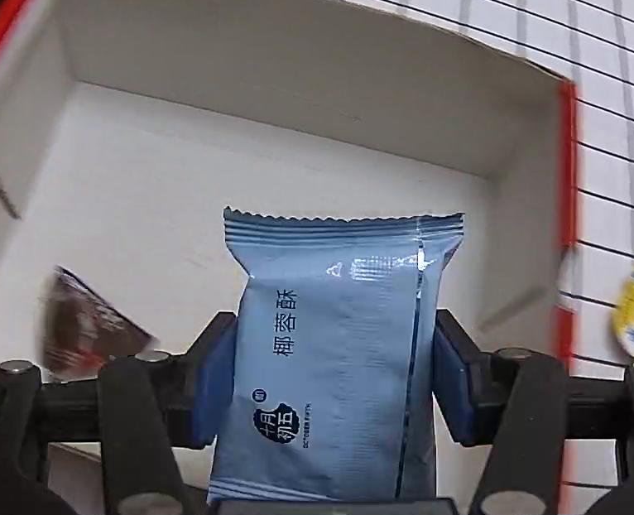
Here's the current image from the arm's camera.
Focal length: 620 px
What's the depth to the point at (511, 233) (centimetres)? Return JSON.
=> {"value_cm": 32.2}
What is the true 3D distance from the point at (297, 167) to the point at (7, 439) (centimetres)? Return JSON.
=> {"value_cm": 29.4}
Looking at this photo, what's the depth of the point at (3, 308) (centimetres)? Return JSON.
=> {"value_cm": 30.1}
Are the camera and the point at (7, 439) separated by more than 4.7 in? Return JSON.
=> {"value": false}
